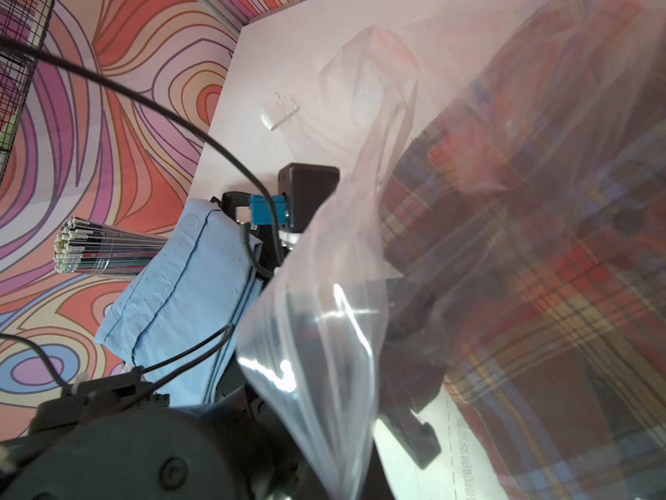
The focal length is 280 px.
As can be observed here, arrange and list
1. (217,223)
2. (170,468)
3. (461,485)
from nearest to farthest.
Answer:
(170,468) < (461,485) < (217,223)

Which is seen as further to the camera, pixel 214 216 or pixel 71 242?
pixel 71 242

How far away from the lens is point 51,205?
0.56 m

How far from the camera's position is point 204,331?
33.4 centimetres

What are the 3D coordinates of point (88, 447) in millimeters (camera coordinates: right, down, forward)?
(-66, 50, 79)

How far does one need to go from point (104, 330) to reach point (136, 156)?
39.0 centimetres

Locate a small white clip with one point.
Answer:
(281, 109)

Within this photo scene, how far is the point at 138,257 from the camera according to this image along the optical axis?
51.5cm

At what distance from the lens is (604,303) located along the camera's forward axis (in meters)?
0.16

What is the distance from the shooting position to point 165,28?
61.3cm

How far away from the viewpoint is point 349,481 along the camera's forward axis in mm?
61

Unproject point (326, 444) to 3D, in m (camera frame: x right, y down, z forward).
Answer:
(-0.001, 0.046, 0.071)

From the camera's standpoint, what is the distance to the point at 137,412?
0.08m

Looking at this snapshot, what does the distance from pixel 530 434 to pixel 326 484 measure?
16.8 centimetres

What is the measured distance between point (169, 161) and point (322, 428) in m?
0.75

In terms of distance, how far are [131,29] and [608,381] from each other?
84.8 centimetres

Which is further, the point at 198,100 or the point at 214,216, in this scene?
the point at 198,100

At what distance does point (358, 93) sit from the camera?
38.4 centimetres
